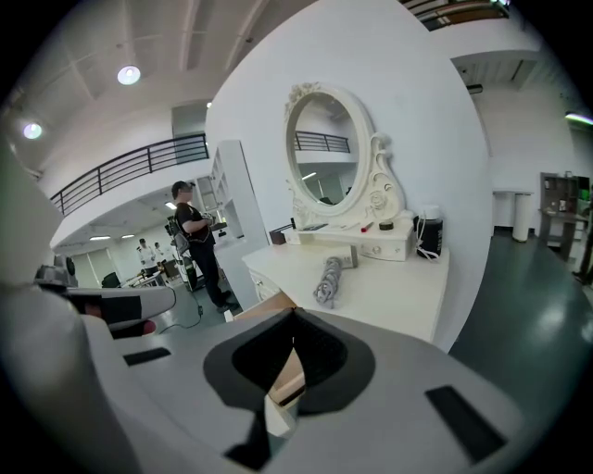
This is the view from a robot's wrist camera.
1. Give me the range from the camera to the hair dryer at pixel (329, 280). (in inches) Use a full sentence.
From where the picture was taken, the hair dryer at pixel (329, 280) is about 12.5 inches away.
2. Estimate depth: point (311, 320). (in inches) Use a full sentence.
Point (311, 320) sits 3.4 inches from the camera.
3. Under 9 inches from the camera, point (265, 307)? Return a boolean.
False
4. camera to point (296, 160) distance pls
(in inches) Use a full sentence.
Point (296, 160) lies at roughly 31.2 inches from the camera.
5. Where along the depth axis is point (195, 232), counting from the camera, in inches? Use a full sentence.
The photo places point (195, 232) at a depth of 52.4 inches.
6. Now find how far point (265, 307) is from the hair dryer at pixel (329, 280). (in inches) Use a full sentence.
The hair dryer at pixel (329, 280) and point (265, 307) are 11.5 inches apart.
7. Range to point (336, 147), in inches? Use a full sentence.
The depth of point (336, 147) is 22.2 inches.
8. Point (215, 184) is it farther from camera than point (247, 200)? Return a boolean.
True
